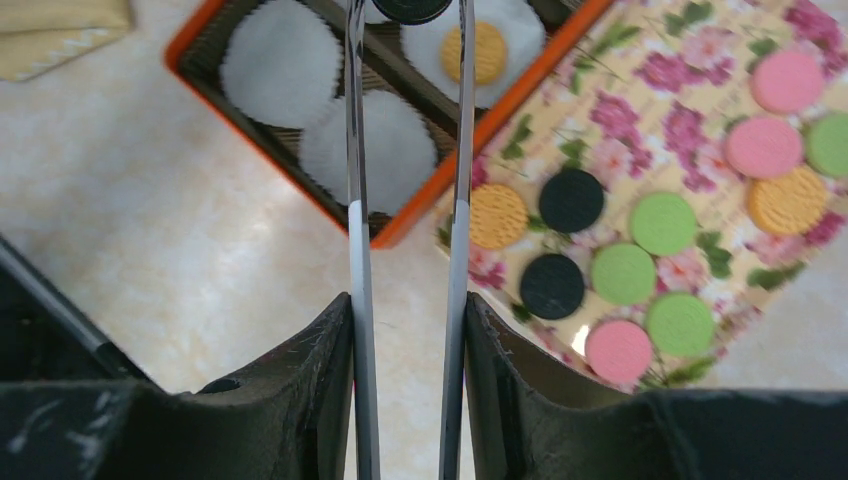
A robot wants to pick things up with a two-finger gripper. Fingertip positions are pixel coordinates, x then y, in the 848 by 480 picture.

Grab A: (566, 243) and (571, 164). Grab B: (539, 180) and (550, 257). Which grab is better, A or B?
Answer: A

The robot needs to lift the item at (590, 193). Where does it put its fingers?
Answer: [[546, 162], [591, 243]]

